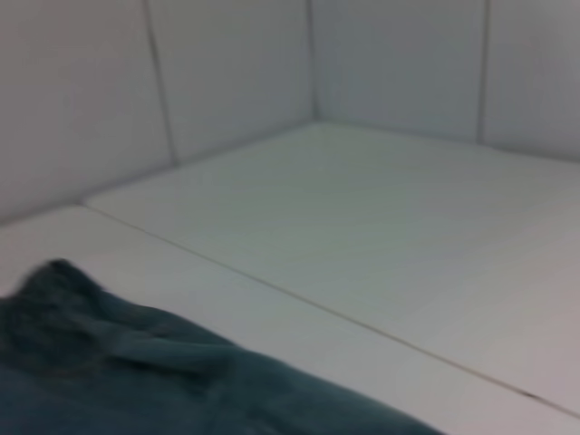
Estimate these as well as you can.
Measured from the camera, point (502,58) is 0.940 metres away.
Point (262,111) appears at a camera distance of 1.098 metres.
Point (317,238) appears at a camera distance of 0.718 metres.
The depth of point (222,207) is 0.857 metres.
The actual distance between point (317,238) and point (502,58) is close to 0.492 metres.
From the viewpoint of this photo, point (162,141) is 0.950 metres away.
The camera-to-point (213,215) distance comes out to 0.827 metres.
